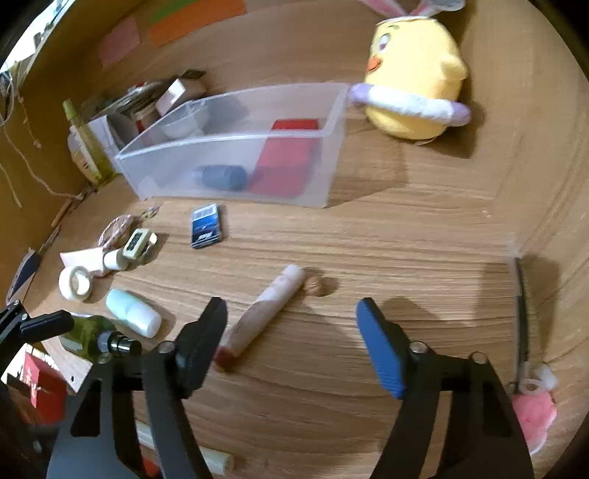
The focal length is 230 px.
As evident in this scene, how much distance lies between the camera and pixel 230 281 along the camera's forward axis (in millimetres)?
163

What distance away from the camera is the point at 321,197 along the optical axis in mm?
185

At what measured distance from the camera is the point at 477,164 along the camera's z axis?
0.20m

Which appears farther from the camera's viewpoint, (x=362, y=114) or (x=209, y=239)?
(x=362, y=114)

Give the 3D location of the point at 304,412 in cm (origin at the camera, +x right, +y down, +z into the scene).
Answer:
(0.8, 9.2, 10.0)

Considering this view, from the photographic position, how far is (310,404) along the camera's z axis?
0.10 m

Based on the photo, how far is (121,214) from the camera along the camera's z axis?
0.851 feet

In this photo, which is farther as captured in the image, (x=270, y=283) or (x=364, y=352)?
(x=270, y=283)

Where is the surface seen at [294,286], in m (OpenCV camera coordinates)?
(0.003, 0.027, 0.142)

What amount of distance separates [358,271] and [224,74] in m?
0.41

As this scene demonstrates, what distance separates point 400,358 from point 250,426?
0.306ft

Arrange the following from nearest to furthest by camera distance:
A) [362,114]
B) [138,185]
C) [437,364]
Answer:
[437,364], [138,185], [362,114]

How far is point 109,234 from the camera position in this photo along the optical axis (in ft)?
0.71

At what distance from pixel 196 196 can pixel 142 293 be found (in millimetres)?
120

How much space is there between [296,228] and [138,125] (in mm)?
379

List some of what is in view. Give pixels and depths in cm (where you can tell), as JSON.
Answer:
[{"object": "clear plastic bin", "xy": [235, 162]}, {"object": "yellow bunny plush", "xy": [416, 70], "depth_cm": 15.5}, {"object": "red box", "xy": [287, 162], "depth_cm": 16.4}, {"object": "tape roll", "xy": [75, 282]}, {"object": "wooden side wall", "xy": [552, 184]}, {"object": "pink-and-red tube", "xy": [265, 313], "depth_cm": 13.3}]

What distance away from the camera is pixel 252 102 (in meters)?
0.27

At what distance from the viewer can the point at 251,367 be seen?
0.398ft
